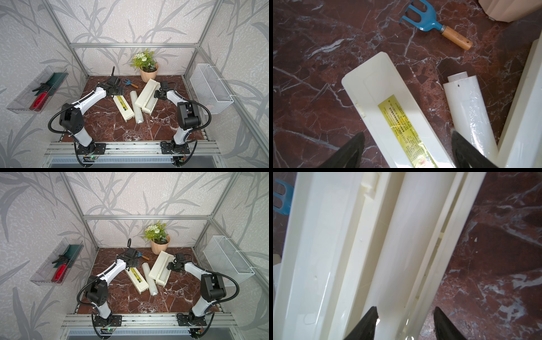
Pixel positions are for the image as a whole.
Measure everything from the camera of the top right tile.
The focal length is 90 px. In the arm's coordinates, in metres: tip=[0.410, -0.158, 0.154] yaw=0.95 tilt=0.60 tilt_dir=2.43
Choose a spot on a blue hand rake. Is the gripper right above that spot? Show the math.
Blue hand rake: at (425, 23)
Spot straight below the gripper: (404, 122)
Error right in the picture ≈ 0.056 m
Error up in the picture ≈ 0.211 m
Picture right, in the arm's axes = (cos(yaw), sin(yaw)) = (cos(0.95), sin(0.95)) = (0.582, 0.813)
Picture up, in the arm's axes = (-sin(yaw), cos(yaw)) = (-0.813, 0.582)
Move = error right × picture right + error up × picture up = 0.056 × (0.582, 0.813) + 0.211 × (-0.813, 0.582) = (-0.139, 0.168) m
New position = tip + move = (0.410, -0.158) + (-0.139, 0.168) = (0.271, 0.010) m
Length of the move = √((-0.139)² + 0.168²) = 0.218 m
Lined up (within 0.02 m)? 0.218 ≥ 0.02, so no
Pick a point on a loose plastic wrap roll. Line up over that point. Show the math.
Loose plastic wrap roll: at (468, 110)
Spot straight below the gripper: (404, 122)
Error right in the picture ≈ 0.124 m
Error up in the picture ≈ 0.012 m
Picture right, in the arm's axes = (cos(yaw), sin(yaw)) = (cos(0.95), sin(0.95)) = (0.582, 0.813)
Picture up, in the arm's axes = (-sin(yaw), cos(yaw)) = (-0.813, 0.582)
Move = error right × picture right + error up × picture up = 0.124 × (0.582, 0.813) + 0.012 × (-0.813, 0.582) = (0.062, 0.108) m
New position = tip + move = (0.410, -0.158) + (0.062, 0.108) = (0.472, -0.050) m
Length of the move = √(0.062² + 0.108²) = 0.125 m
Lined up before the move (within 0.02 m)? 0.125 ≥ 0.02, so no
